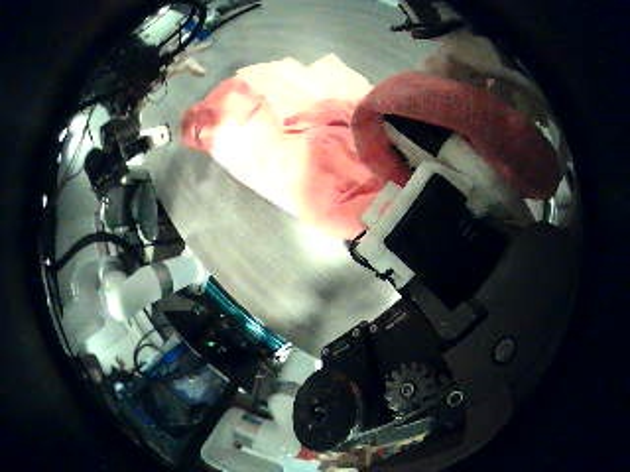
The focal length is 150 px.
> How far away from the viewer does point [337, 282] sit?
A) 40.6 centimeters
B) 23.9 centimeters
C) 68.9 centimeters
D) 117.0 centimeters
B) 23.9 centimeters
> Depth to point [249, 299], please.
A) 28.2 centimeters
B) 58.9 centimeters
A) 28.2 centimeters
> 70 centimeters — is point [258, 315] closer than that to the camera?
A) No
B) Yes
B) Yes
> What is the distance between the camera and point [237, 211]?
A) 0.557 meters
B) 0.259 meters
B) 0.259 meters
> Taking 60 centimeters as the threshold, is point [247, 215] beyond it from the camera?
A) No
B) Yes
A) No
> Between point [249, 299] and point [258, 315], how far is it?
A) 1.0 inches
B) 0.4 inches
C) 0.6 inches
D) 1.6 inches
D) 1.6 inches
